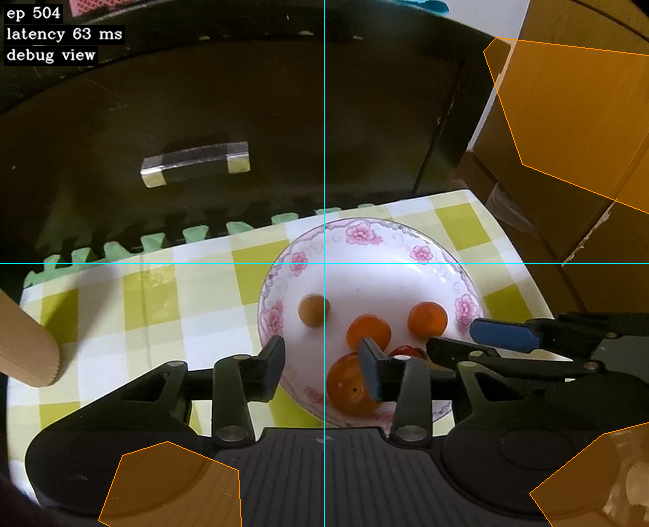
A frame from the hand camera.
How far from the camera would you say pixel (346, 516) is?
About 3.8 cm from the camera.
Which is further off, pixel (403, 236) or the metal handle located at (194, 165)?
pixel (403, 236)
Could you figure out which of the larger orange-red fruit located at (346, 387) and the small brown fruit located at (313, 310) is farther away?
The small brown fruit is farther.
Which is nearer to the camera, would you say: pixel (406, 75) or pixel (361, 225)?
That would be pixel (406, 75).
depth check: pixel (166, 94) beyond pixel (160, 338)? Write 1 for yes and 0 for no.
0
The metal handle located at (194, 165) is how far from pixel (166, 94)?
~6.2 cm
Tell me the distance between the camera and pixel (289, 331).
22.9 cm from the camera.
